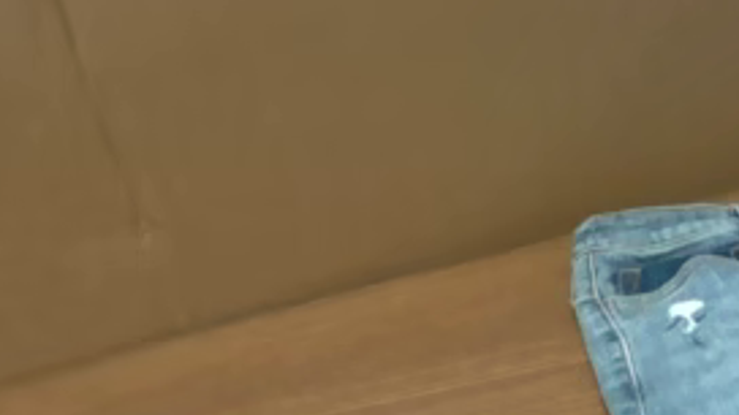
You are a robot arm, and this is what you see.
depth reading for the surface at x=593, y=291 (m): 0.522
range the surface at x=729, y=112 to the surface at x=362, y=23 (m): 0.260
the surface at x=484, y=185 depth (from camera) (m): 0.624
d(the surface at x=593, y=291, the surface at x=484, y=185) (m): 0.130
